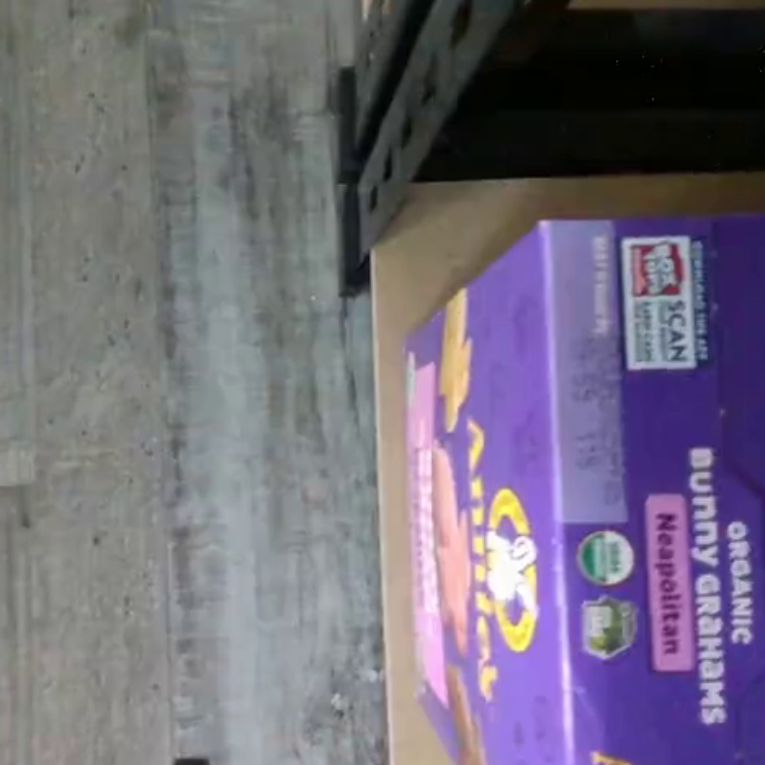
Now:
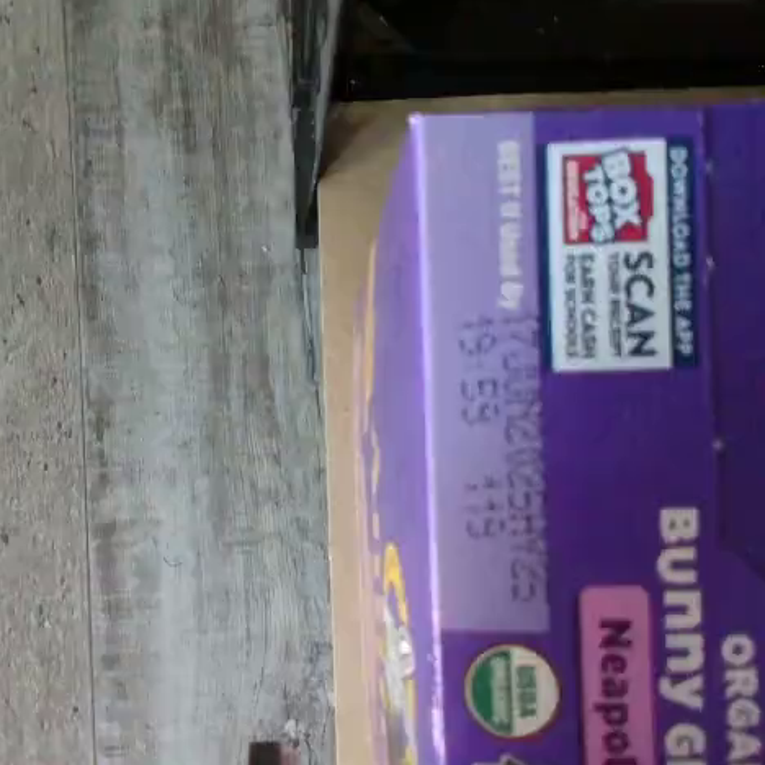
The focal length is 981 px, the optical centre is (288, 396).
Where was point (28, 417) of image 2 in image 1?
[117, 438]
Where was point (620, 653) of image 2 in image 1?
[668, 533]
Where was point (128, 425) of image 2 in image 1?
[200, 445]
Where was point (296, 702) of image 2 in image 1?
[341, 679]
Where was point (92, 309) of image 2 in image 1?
[170, 348]
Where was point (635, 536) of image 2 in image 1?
[676, 465]
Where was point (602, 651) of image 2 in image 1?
[658, 532]
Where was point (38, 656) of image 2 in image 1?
[124, 641]
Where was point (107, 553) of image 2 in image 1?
[182, 553]
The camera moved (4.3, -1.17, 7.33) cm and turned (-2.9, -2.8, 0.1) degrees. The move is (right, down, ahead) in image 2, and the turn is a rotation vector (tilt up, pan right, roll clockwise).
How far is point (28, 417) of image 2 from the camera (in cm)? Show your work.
In image 1: (117, 438)
Lens distortion: small
Corrected for the turn = (117, 438) rotated by (2.9, 2.8, -0.1) degrees = (166, 388)
Disparity in x = 166 - 28 = 138 px
Pixels from centre = 166 - 288 = -122 px
Depth = (focal length * move right - pixels from centre * move ahead) / disparity = (981 * 4.3 - (-122) * 7.33) / 138 = (4218.3 - (-894.26)) / 138 = 5112.56 / 138 = 37.0 cm
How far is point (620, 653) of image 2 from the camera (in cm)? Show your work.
In image 1: (668, 533)
Lens distortion: small
Corrected for the turn = (668, 533) rotated by (2.9, 2.8, -0.1) degrees = (722, 484)
Disparity in y = 484 - 653 = -169 px
Pixels from centre = 484 - 396 = 88 px
Depth = (focal length * move down - pixels from centre * move ahead) / disparity = (981 * (-1.17) - 88 * 7.33) / (-169) = (-1147.77 - 645.04) / (-169) = -1792.81 / (-169) = 10.6 cm
